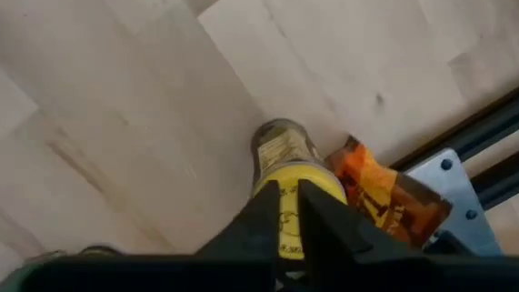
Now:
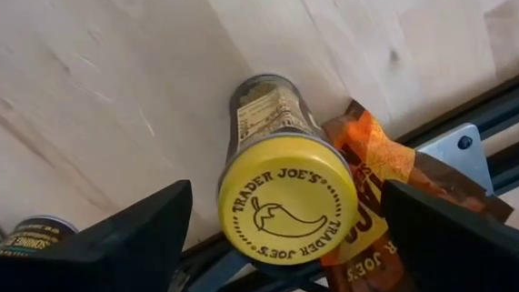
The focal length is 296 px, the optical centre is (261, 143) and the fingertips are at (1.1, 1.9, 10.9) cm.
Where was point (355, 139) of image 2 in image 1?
[352, 166]
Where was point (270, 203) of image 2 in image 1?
[285, 211]
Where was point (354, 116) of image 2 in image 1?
[352, 148]
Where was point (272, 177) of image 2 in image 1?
[285, 193]
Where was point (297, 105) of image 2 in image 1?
[303, 142]
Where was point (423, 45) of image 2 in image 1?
[401, 88]
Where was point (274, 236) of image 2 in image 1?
[291, 236]
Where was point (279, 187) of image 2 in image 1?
[291, 200]
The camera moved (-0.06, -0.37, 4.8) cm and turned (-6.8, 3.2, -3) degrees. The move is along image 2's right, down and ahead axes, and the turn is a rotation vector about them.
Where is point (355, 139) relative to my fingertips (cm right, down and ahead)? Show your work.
Same point in image 1: (352, 166)
Lens distortion: small
Without the rotation = (352, 166) rotated by (6.8, -3.2, 3) degrees = (334, 135)
Disparity in x = 334 − 355 = -21 px
Pixels from centre = 334 − 261 = 73 px
Depth = (focal length × move right − pixels from centre × move ahead) / disparity = (296 × (-0.06) − 73 × 4.8) / (-21) = (-17.76 − 350.4) / (-21) = -368.16 / (-21) = 17.5 cm
Right of the camera = (x − centre x) × depth / focal length = (355 − 261) × 17.5 / 296 = 5.6 cm
Down from the camera = (y − centre y) × depth / focal length = (139 − 143) × 17.5 / 296 = -0.2 cm
From the fingertips = (right, down, depth) − fingertips = (5.6, -0.2, 17.5) − (1.1, 1.9, 10.9) = (4.5, -2.1, 6.6) cm
Is that point where the fingertips would close? no
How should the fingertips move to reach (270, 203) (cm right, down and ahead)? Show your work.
Same point in image 1: (285, 211)
Lens distortion: small
Without the rotation = (285, 211) rotated by (6.8, -3.2, 3) degrees = (265, 175)
Disparity in y = 175 − 203 = -28 px
Pixels from centre = 175 − 143 = 32 px
Depth = (focal length × move down − pixels from centre × move ahead) / disparity = (296 × (-0.37) − 32 × 4.8) / (-28) = (-109.52 − 153.6) / (-28) = -263.12 / (-28) = 9.4 cm
Right of the camera = (x − centre x) × depth / focal length = (270 − 261) × 9.4 / 296 = 0.3 cm
Down from the camera = (y − centre y) × depth / focal length = (203 − 143) × 9.4 / 296 = 1.9 cm
From the fingertips = (right, down, depth) − fingertips = (0.3, 1.9, 9.4) − (1.1, 1.9, 10.9) = (-0.8, 0.0, -1.5) cm
Is that point where the fingertips would close? yes
